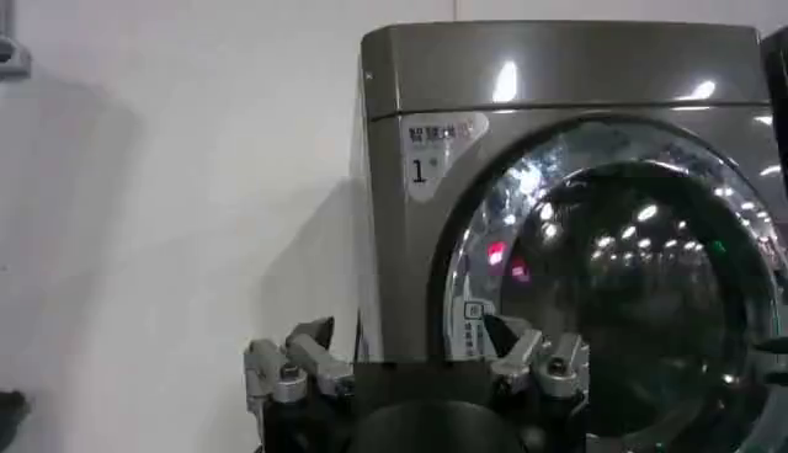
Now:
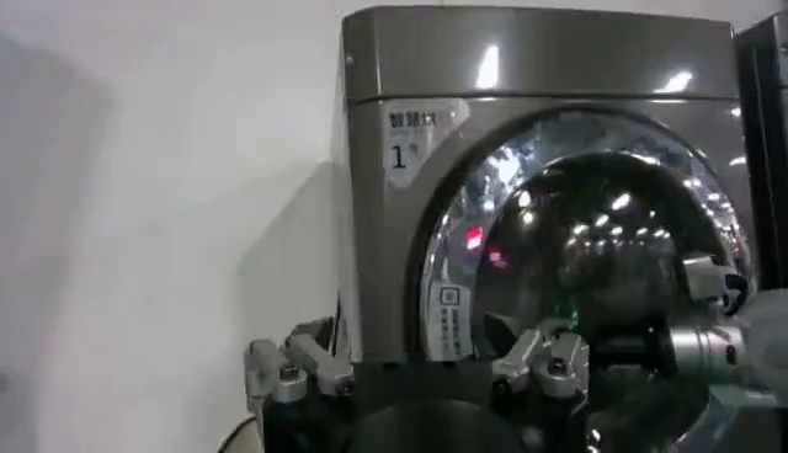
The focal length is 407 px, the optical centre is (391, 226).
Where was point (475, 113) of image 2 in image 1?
[495, 126]
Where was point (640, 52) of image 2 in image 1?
[662, 60]
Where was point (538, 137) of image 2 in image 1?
[560, 147]
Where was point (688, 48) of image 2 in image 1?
[712, 54]
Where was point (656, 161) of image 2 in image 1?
[684, 170]
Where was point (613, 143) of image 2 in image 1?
[638, 152]
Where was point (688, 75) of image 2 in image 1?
[714, 81]
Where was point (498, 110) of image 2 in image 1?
[517, 122]
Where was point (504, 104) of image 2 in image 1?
[523, 115]
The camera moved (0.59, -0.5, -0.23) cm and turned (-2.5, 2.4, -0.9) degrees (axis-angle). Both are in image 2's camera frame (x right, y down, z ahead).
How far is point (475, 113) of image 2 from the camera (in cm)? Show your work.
Same point in image 1: (495, 126)
Lens distortion: small
Without the rotation = (495, 126) rotated by (2.5, -2.4, 0.9) degrees = (480, 110)
Shift in x = 480 − 475 = 5 px, too small to triangulate
Estimated depth ≈ 52.1 cm
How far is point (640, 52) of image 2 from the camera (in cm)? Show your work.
Same point in image 1: (662, 60)
Lens distortion: small
Without the rotation = (662, 60) rotated by (2.5, -2.4, 0.9) degrees = (645, 48)
Shift in x = 645 − 640 = 5 px, too small to triangulate
Estimated depth ≈ 55.6 cm
